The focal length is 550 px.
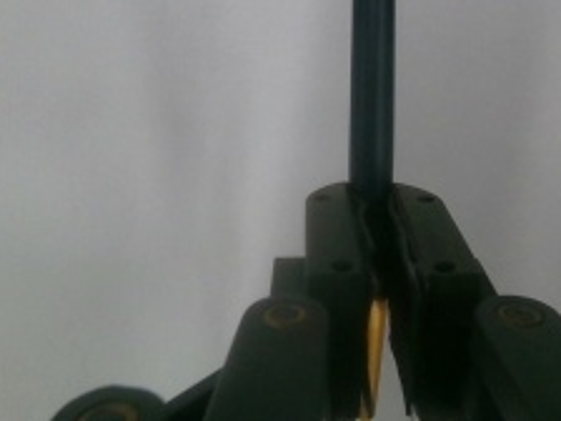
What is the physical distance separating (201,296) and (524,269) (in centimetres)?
9.8

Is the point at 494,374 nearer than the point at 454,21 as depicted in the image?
Yes

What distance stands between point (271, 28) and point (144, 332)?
95 mm

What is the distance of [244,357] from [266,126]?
101 millimetres

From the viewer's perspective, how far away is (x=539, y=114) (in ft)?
0.52

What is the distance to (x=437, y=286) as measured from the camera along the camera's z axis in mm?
75

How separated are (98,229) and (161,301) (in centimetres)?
2.7

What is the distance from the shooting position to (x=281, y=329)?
0.07m

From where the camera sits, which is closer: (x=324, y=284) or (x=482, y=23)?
(x=324, y=284)

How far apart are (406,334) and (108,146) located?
10.7 cm

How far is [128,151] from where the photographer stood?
0.16 meters

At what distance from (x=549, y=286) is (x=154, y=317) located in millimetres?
121

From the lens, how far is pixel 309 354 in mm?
65

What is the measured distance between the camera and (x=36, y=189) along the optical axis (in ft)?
0.52

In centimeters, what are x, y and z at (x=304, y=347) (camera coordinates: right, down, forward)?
(0.3, 1.6, 6.6)

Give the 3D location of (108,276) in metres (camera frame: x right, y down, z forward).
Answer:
(-0.049, 0.019, 0.160)

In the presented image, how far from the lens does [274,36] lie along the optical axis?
0.505 feet

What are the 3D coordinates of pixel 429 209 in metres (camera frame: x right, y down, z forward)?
(0.026, 0.000, 0.093)

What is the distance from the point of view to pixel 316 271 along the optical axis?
79 mm

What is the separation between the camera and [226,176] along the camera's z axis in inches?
6.22
